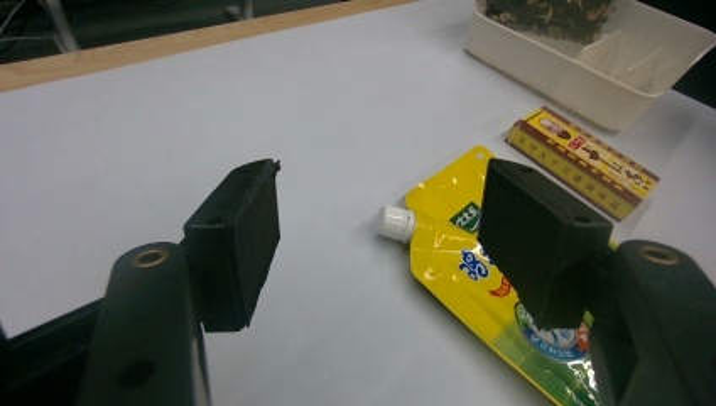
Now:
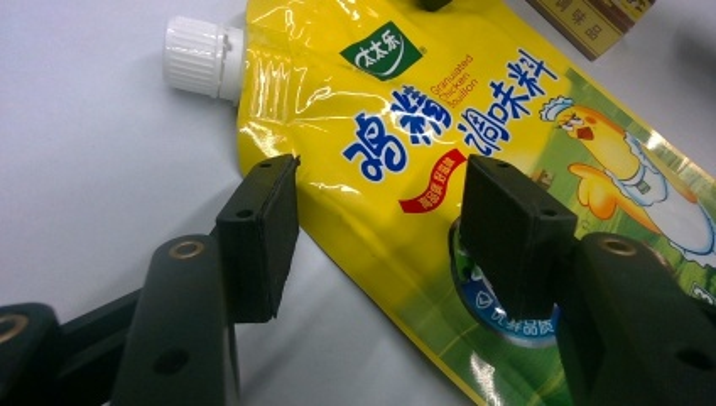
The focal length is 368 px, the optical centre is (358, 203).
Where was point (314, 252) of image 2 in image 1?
[458, 352]
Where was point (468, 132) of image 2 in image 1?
hidden
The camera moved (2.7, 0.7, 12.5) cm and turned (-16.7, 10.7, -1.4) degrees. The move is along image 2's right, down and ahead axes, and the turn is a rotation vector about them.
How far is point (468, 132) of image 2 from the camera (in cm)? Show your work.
In image 1: hidden, so can't triangulate
Depth: about 12.5 cm
